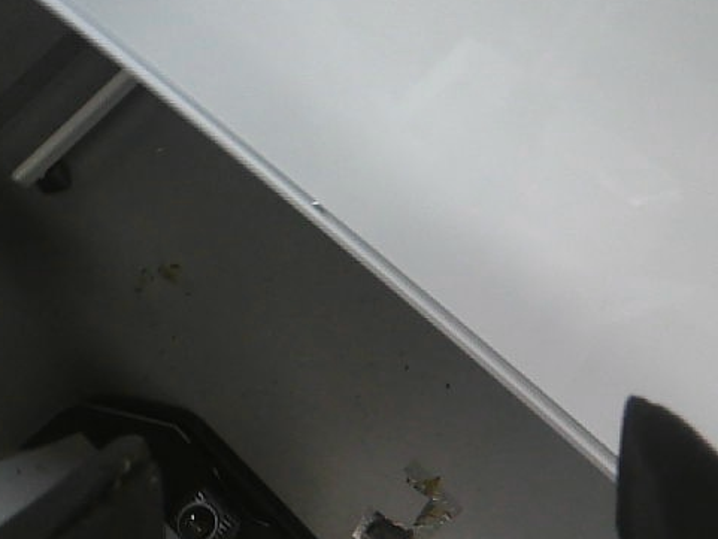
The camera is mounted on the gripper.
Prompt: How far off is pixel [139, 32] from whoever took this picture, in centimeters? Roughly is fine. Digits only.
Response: 49

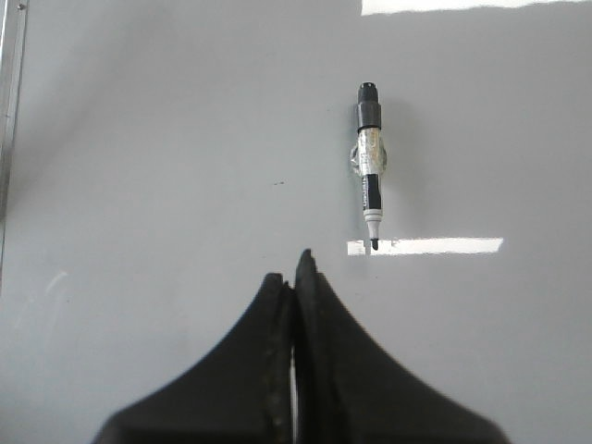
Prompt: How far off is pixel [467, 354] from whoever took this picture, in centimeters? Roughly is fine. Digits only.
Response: 34

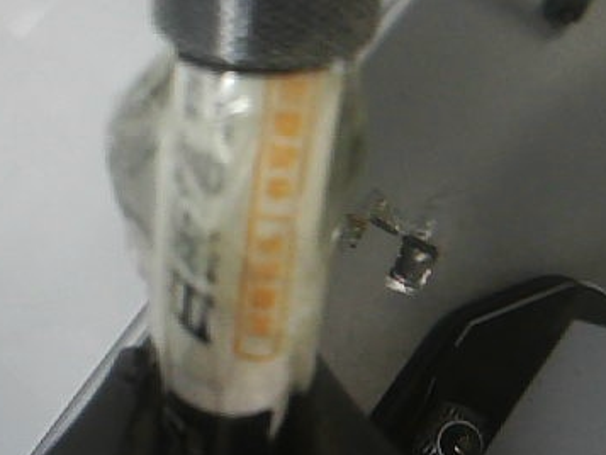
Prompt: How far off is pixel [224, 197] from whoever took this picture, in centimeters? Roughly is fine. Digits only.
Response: 8

